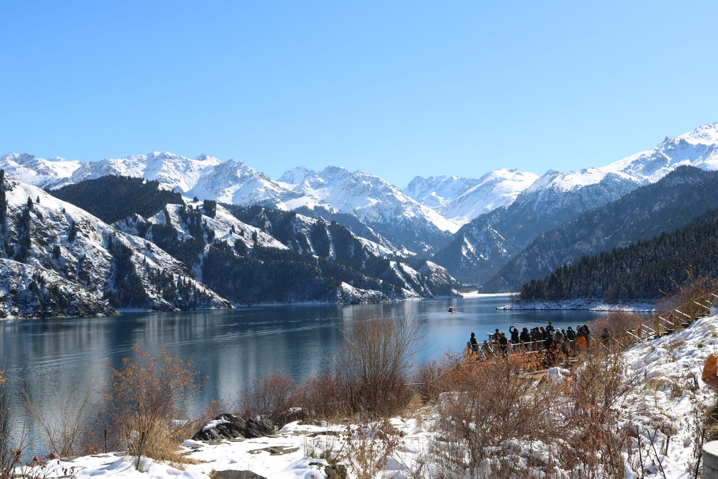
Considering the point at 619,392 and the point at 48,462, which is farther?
the point at 619,392

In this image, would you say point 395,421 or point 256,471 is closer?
point 256,471

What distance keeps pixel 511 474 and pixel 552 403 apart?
298 cm

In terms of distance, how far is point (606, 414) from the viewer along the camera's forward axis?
1209 centimetres

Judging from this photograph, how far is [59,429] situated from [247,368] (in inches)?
1307

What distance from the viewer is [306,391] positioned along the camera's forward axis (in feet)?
128

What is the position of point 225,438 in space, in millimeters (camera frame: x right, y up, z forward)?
(-4447, -6629, 17562)

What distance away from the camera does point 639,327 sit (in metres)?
33.2

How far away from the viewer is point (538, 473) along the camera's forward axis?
1151 centimetres

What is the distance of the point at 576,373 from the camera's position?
16.2m

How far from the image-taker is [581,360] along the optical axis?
2017 centimetres

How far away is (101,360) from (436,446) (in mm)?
74621

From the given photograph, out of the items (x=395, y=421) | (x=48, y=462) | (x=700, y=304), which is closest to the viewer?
(x=48, y=462)

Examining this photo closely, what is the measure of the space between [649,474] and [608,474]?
4.22 ft

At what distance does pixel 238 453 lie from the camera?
1435 cm

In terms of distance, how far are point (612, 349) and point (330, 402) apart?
12474 mm

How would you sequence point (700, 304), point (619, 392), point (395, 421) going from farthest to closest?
point (700, 304), point (395, 421), point (619, 392)

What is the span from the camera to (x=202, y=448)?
1511cm

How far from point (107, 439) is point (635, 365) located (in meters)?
32.0

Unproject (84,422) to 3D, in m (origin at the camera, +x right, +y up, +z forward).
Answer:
(-19.81, -13.22, 38.03)

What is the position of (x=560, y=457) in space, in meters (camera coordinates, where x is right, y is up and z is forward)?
(4.48, -4.85, 11.69)

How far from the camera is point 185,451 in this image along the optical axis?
46.7ft

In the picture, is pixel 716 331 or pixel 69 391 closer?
pixel 716 331
